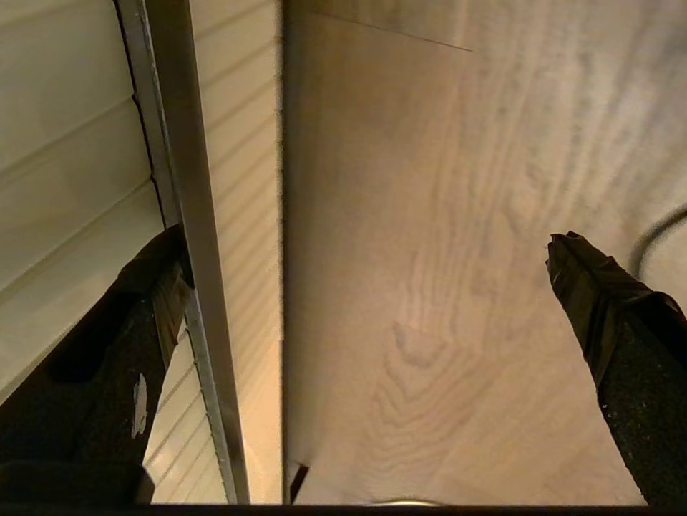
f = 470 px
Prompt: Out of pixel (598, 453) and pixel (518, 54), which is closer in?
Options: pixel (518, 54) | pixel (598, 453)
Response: pixel (518, 54)

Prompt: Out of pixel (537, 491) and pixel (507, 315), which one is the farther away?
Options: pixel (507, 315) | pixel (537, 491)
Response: pixel (537, 491)

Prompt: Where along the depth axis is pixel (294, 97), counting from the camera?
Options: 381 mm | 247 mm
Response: 381 mm

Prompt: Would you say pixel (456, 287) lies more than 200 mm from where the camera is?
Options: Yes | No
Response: Yes

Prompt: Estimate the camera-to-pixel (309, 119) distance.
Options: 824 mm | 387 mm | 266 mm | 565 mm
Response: 387 mm

